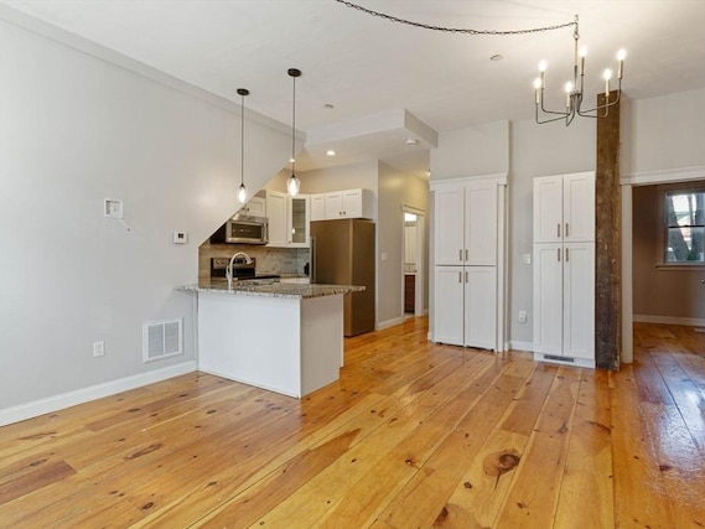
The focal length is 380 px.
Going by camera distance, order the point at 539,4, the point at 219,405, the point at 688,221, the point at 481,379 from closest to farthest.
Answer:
the point at 539,4 < the point at 219,405 < the point at 481,379 < the point at 688,221

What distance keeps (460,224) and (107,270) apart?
381 centimetres

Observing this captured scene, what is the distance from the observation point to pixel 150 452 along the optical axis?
233 centimetres

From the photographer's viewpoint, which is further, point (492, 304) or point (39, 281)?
point (492, 304)

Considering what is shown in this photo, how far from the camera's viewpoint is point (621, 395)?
315 cm

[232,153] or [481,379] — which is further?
[232,153]

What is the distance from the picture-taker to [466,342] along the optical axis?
15.8 ft

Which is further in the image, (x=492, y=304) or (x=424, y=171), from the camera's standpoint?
(x=424, y=171)

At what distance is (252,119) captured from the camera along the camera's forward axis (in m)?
4.42

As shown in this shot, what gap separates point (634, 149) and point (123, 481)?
17.1 feet

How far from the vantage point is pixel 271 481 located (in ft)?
6.62

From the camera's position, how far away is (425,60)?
3.28 meters

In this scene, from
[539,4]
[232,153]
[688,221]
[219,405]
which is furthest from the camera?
[688,221]

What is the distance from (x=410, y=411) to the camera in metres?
2.87

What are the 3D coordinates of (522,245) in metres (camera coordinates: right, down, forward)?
(2.10, -0.23, 4.69)

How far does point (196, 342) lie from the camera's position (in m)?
3.97

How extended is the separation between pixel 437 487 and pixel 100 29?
3811mm

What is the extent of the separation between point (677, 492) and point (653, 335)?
178 inches

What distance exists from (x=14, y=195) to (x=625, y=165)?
547cm

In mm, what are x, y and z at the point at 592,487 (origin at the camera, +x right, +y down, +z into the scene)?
(1215, 1126, 1912)

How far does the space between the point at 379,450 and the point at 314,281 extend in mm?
3683

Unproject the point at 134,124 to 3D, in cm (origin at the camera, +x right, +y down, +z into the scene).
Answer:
(-191, -123, 343)

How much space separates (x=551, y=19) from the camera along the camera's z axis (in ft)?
8.89
